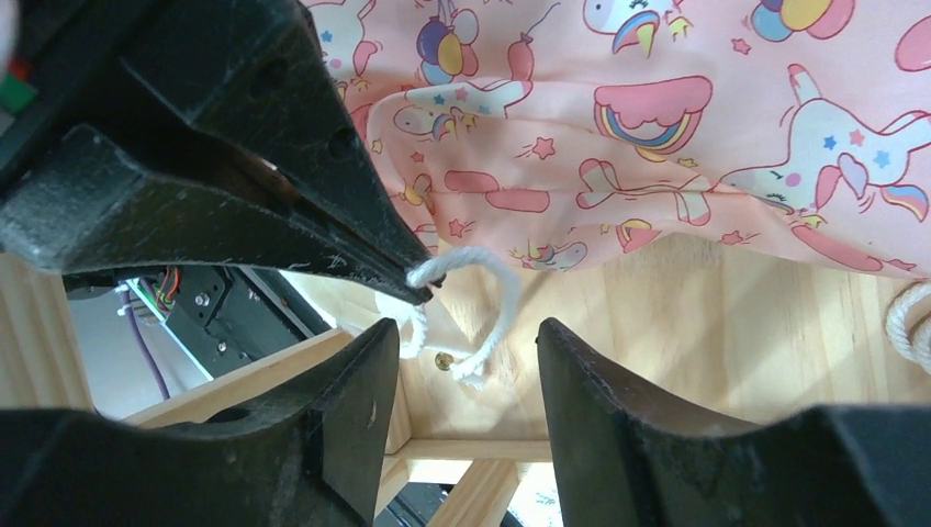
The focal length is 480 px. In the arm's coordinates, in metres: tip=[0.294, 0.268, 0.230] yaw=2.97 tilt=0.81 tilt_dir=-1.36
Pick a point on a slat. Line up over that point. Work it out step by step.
Slat: pixel (43, 381)
Spot straight below the gripper: (553, 273)
Offset right in the image: about -0.111 m
Offset up in the image: about -0.012 m
Image right, in the arm's axes = (cos(yaw), sin(yaw)) = (cos(2.97), sin(2.97)) = (-0.985, 0.171)
Image up, in the arm's axes = (-sin(yaw), cos(yaw)) = (-0.171, -0.985)
Move = offset right * image right + offset up * image up = -0.111 * (-0.985, 0.171) + (-0.012) * (-0.171, -0.985) = (0.111, -0.007) m
Target = tip + move = (0.294, 0.268) + (0.111, -0.007) = (0.405, 0.261) m
Distance to move = sqrt(0.111^2 + (-0.007)^2) = 0.111 m
Lined up already (within 0.02 m)? 0.111 >= 0.02, so no
